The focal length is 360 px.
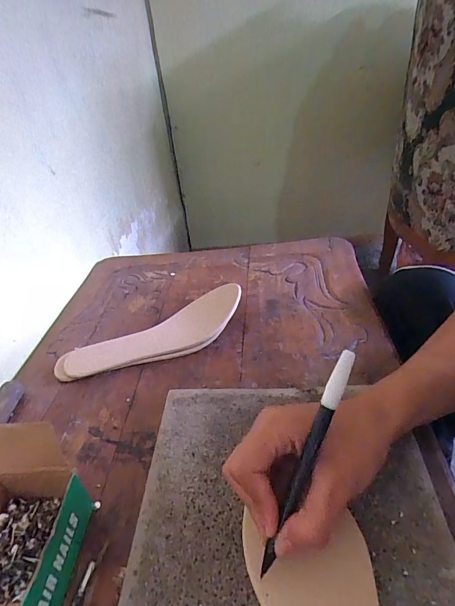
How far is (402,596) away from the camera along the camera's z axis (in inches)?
8.59

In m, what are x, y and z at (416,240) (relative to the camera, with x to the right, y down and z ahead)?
(0.435, -0.144, 0.830)

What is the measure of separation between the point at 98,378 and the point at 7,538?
0.585 ft

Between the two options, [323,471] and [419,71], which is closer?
[323,471]

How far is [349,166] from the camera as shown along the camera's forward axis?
145.7 cm

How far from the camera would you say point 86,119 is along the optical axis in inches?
25.32

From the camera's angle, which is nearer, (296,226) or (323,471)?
(323,471)

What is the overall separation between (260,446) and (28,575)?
0.620 ft

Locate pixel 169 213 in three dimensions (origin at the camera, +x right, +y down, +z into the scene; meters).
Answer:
(-0.191, -0.296, 1.188)

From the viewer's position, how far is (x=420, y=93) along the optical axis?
2.593 ft

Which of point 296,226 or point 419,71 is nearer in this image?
point 419,71

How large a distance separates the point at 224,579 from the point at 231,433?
0.355ft

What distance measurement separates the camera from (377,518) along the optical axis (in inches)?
10.01

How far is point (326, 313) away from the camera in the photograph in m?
0.474

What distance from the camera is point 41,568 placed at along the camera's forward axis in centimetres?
23.6

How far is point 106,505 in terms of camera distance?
303 millimetres

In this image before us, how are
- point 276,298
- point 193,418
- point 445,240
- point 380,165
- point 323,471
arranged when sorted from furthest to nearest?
point 380,165, point 445,240, point 276,298, point 193,418, point 323,471

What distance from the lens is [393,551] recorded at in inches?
9.34

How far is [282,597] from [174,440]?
0.143 m

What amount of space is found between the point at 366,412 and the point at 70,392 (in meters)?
0.321

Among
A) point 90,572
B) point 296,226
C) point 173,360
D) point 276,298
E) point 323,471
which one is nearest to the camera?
point 323,471

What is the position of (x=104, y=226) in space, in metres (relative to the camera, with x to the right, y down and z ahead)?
(-0.247, -0.155, 0.727)

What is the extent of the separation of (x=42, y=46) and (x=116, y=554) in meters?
0.647
